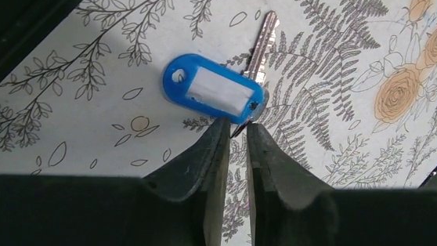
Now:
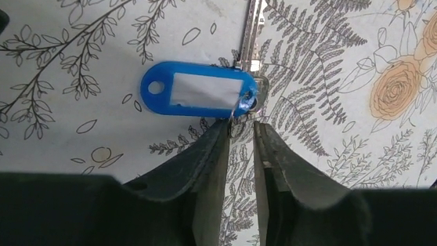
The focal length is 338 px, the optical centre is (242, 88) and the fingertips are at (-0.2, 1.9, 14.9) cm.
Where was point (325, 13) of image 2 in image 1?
[350, 15]
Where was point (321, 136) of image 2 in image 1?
[330, 131]
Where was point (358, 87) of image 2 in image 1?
[367, 88]
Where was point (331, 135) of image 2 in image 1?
[339, 130]
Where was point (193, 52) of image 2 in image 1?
[237, 35]
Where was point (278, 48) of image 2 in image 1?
[308, 42]
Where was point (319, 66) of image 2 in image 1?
[339, 64]
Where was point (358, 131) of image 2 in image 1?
[361, 130]
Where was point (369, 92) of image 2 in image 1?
[375, 94]
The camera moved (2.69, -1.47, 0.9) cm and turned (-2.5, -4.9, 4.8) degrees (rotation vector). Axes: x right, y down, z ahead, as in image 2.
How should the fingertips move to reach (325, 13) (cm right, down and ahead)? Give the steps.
Same point in image 1: (350, 15)
Lens distortion: small
Without the rotation = (350, 15) rotated by (2.5, 4.9, -4.8) degrees = (377, -14)
Disparity in x = 377 - 325 = 52 px
Pixels from centre = 377 - 242 = 135 px
Depth = (focal length · move right - pixels from centre · move ahead) / disparity = (338 · 2.69 - 135 · 0.9) / 52 = (909.22 - 121.5) / 52 = 787.72 / 52 = 15.1 cm
Right of the camera = (x - centre x) · depth / focal length = (325 - 242) · 15.1 / 338 = 3.7 cm
Down from the camera = (y - centre y) · depth / focal length = (13 - 88) · 15.1 / 338 = -3.4 cm
Offset = (right, down, depth) - fingertips = (3.7, -3.4, 15.1) - (-0.2, 1.9, 14.9) = (3.9, -5.3, 0.2) cm
Would the fingertips close on that exact spot? no
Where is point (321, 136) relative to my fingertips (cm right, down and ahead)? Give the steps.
Same point in image 1: (330, 131)
Lens distortion: small
Without the rotation = (330, 131) rotated by (2.5, 4.9, -4.8) degrees = (364, 108)
Disparity in x = 364 - 321 = 43 px
Pixels from centre = 364 - 242 = 122 px
Depth = (focal length · move right - pixels from centre · move ahead) / disparity = (338 · 2.69 - 122 · 0.9) / 43 = (909.22 - 109.8) / 43 = 799.42 / 43 = 18.6 cm
Right of the camera = (x - centre x) · depth / focal length = (321 - 242) · 18.6 / 338 = 4.3 cm
Down from the camera = (y - centre y) · depth / focal length = (136 - 88) · 18.6 / 338 = 2.6 cm
Offset = (right, down, depth) - fingertips = (4.3, 2.6, 18.6) - (-0.2, 1.9, 14.9) = (4.5, 0.7, 3.7) cm
Would the fingertips close on that exact spot? no
